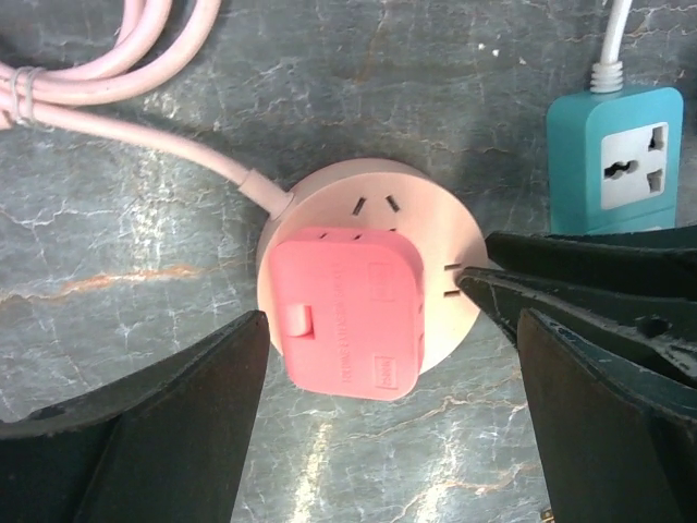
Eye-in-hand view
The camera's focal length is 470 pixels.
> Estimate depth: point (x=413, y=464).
Its depth is about 0.279 metres.
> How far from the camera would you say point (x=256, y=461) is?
Its depth is about 0.258 metres.
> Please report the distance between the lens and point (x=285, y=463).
Its depth is about 0.262 metres.
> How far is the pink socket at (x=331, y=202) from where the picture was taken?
Close to 0.182 metres.
